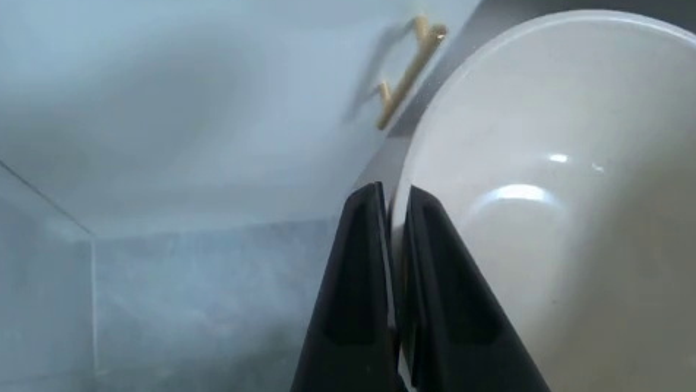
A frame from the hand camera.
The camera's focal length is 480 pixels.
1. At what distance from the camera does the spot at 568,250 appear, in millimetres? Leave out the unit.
169
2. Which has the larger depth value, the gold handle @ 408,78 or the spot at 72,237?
spot at 72,237
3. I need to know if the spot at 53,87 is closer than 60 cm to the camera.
yes
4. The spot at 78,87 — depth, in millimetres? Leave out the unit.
325
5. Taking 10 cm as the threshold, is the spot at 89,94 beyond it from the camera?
yes
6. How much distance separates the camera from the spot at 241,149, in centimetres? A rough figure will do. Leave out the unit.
49
